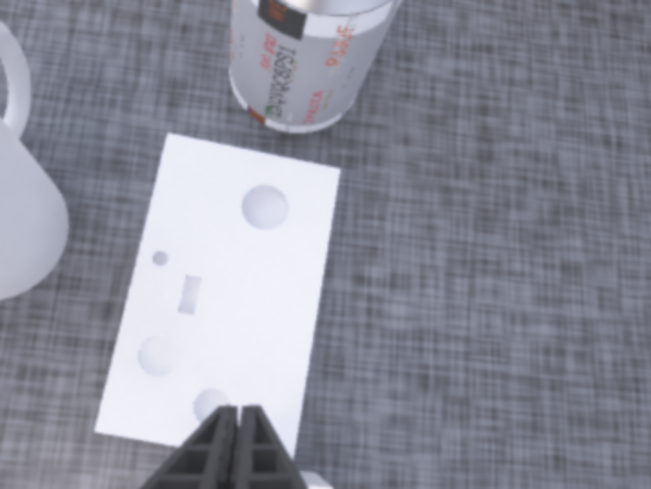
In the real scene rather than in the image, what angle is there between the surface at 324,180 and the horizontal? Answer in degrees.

0 degrees

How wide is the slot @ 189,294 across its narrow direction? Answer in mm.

8 millimeters

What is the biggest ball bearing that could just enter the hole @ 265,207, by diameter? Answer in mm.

24 millimeters

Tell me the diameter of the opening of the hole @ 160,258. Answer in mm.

8 millimeters

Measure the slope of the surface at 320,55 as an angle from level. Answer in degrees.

90 degrees

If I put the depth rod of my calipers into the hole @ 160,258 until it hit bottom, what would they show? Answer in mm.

4 millimeters

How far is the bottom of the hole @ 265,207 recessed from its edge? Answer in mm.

8 millimeters

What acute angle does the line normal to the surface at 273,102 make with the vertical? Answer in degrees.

90 degrees

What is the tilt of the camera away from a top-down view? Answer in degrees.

18 degrees

